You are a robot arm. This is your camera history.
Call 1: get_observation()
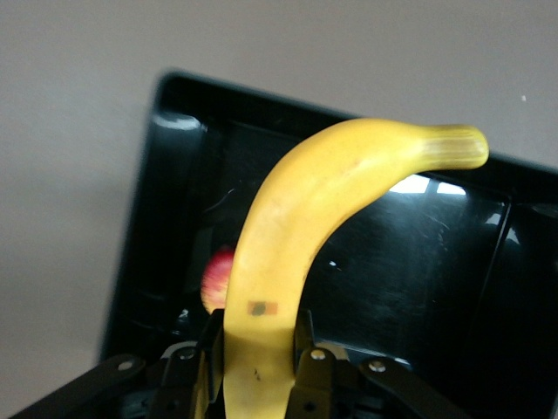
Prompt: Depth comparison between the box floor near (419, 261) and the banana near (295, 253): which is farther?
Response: the box floor

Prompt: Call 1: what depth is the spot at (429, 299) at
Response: 33.1 cm

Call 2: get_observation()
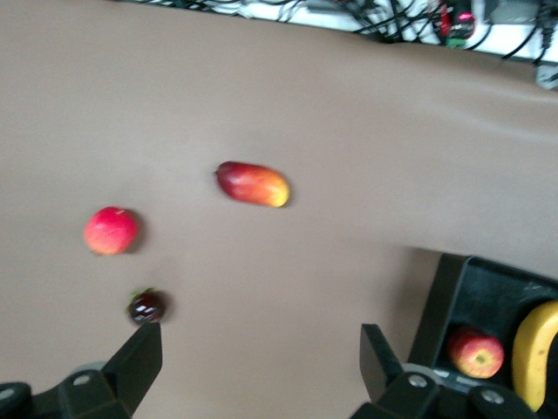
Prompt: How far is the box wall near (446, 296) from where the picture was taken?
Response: 49.6 cm

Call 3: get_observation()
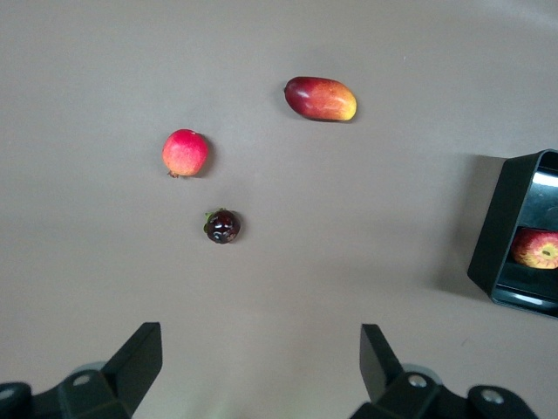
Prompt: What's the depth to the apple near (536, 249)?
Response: 53.7 cm

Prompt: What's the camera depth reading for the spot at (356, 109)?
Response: 59.3 cm

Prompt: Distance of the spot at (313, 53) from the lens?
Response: 58.6 cm

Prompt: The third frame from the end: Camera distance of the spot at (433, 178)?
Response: 32.1 cm

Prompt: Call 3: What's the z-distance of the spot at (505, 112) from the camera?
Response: 57.5 cm

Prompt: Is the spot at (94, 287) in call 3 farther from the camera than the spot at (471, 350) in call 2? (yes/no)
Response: yes

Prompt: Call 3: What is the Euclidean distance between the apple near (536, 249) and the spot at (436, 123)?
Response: 26.0 cm

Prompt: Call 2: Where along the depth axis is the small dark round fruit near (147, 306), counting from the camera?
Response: 56.0 cm

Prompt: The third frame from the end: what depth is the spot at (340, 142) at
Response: 13.4 cm

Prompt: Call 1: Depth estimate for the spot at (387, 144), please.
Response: 13.4 cm

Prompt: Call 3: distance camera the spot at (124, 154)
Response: 63.7 cm

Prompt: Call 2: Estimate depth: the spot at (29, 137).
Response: 61.0 cm

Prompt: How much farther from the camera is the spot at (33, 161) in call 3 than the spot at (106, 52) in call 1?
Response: 33.5 cm

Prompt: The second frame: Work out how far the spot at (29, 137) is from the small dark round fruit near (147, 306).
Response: 38.0 cm

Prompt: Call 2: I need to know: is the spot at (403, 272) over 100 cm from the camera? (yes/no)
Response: no

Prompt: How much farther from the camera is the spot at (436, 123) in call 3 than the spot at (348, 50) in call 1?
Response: 27.4 cm

